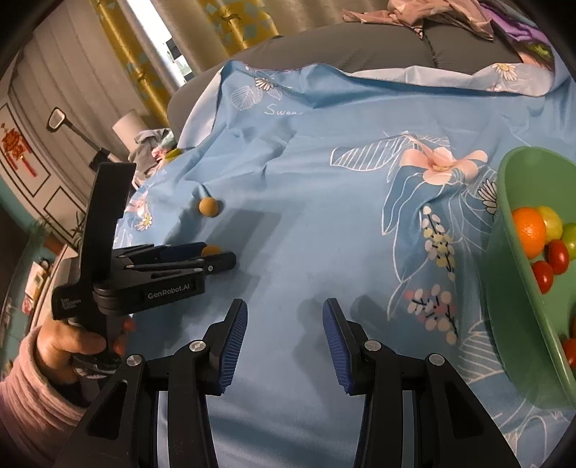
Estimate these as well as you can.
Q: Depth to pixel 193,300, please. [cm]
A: about 21.6 centimeters
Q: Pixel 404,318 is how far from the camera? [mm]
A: about 128 millimeters
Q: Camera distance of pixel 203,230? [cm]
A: about 28.4 centimeters
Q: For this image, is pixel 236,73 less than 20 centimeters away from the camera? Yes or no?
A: no
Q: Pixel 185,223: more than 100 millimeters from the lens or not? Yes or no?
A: yes
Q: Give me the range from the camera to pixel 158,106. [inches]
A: about 33.5 inches
